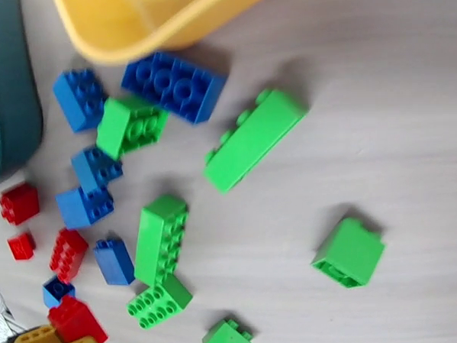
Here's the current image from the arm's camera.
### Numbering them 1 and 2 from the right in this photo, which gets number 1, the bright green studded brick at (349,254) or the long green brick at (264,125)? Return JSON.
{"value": "the bright green studded brick"}

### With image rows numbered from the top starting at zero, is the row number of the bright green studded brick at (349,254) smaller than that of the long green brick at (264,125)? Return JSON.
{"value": "no"}

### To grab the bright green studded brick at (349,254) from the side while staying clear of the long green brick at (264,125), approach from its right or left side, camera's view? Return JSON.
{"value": "right"}

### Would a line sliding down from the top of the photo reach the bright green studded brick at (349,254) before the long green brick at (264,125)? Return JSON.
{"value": "no"}

